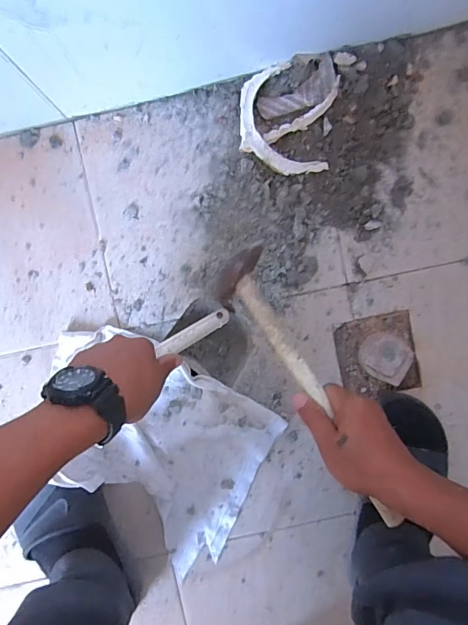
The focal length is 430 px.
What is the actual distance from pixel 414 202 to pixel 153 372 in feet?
1.292

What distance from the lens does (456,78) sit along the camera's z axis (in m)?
0.557

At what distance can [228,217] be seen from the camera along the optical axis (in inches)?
21.43

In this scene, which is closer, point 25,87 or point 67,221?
point 25,87

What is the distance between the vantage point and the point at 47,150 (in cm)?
54.8

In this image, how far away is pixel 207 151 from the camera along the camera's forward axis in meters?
0.550

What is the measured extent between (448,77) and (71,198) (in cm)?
51.1

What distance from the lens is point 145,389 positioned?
41.8 centimetres

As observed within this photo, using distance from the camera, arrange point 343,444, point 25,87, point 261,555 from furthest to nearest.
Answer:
1. point 261,555
2. point 25,87
3. point 343,444

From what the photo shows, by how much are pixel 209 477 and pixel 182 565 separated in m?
0.127

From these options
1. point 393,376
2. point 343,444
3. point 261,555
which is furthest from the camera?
point 261,555

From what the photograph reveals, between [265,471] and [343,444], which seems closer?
[343,444]

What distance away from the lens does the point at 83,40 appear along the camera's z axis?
40.4 centimetres

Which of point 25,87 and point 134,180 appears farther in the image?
point 134,180

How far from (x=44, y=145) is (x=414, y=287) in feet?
1.668

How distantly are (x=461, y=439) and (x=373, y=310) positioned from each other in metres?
0.212

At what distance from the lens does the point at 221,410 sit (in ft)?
1.841

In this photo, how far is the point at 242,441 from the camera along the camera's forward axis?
553mm

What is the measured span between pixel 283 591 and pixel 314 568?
0.053 m

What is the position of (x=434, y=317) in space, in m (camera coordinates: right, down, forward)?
(0.262, 0.006, 0.563)

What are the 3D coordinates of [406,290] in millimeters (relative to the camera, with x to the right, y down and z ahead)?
(224, -29, 560)

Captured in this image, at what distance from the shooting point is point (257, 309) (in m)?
0.465

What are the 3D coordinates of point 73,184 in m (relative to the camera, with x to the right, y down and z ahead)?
(-0.206, -0.164, 0.552)
